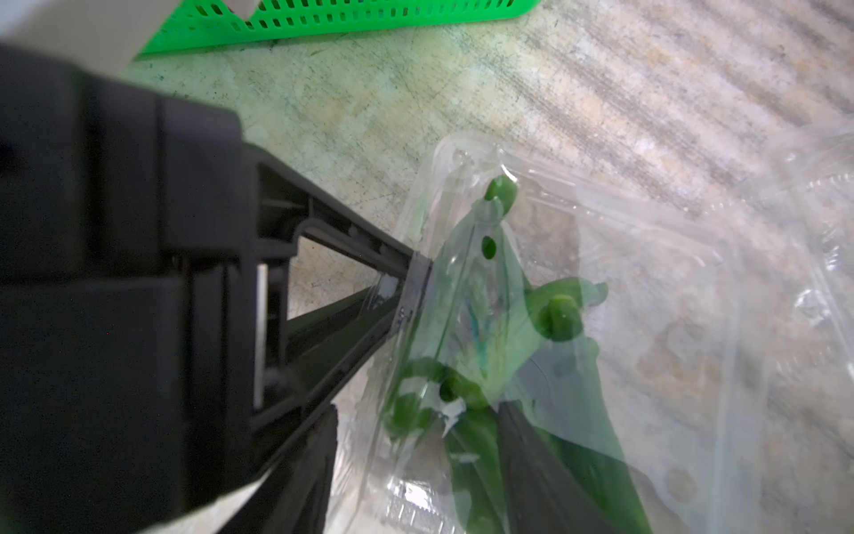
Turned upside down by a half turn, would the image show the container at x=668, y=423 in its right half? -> no
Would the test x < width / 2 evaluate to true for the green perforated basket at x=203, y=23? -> yes
